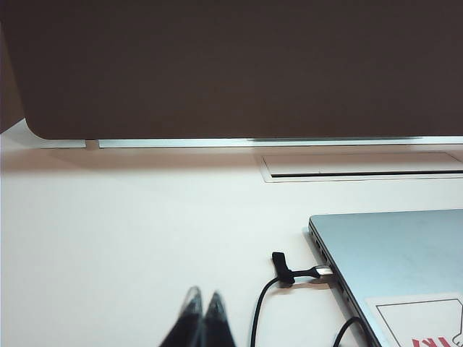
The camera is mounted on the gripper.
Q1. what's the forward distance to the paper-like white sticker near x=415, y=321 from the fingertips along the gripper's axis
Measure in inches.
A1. Roughly 4.4 inches.

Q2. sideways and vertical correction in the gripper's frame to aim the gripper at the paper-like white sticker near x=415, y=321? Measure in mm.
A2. The gripper should go 152 millimetres to the right and 155 millimetres down.

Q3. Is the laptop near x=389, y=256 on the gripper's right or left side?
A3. Right, as far as I can tell.

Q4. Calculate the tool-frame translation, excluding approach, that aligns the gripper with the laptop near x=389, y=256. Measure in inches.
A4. The sideways and vertical offset from the gripper's axis to the laptop near x=389, y=256 is 6.4 inches to the right and 6.3 inches down.

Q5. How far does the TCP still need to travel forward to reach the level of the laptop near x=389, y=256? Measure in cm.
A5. Around 19.2 centimetres forward.

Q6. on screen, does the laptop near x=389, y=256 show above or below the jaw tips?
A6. In the picture, the laptop near x=389, y=256 is above the jaw tips.

